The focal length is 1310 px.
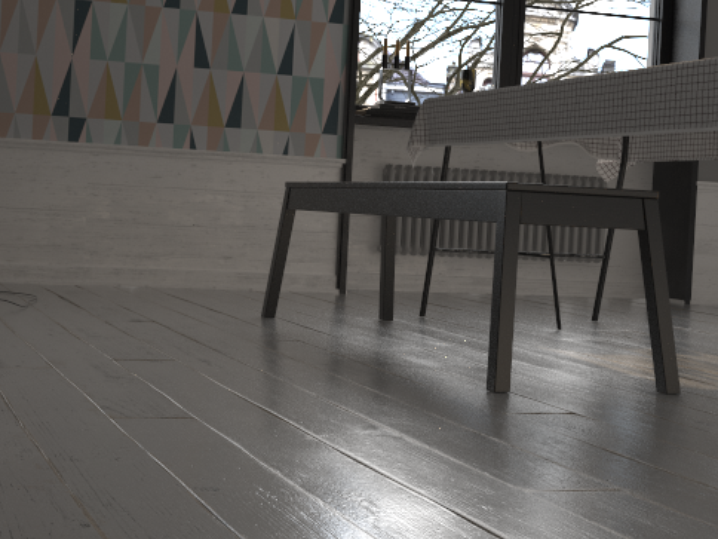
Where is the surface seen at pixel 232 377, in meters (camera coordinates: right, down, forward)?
(-0.28, 0.24, 2.86)

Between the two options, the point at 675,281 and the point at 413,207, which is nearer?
the point at 413,207

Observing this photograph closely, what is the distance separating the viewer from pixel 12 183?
5.31 meters

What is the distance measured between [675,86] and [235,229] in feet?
8.87

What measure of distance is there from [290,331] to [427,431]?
66.4 inches

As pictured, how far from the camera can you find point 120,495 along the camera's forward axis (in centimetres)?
168

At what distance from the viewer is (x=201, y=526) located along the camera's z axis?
1.55 m

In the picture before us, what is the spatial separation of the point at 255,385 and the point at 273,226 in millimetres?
3008

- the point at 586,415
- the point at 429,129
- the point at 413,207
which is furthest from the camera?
the point at 429,129

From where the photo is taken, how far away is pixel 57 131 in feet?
17.6

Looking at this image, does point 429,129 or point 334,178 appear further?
point 334,178

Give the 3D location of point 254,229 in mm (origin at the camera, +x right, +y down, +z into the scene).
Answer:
(-457, -175, 5709)

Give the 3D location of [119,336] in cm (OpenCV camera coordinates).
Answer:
(-65, 18, 355)

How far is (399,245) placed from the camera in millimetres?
6172

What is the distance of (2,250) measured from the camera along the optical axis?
5312 millimetres

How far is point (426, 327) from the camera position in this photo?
4.39 metres

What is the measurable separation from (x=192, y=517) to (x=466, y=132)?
117 inches

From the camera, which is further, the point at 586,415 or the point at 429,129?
the point at 429,129

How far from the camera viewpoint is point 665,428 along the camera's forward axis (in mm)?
2541

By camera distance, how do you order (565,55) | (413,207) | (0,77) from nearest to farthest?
(413,207), (0,77), (565,55)

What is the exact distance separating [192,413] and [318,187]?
179cm

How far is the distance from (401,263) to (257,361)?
3.16 metres

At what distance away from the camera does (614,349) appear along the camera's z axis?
4020 millimetres
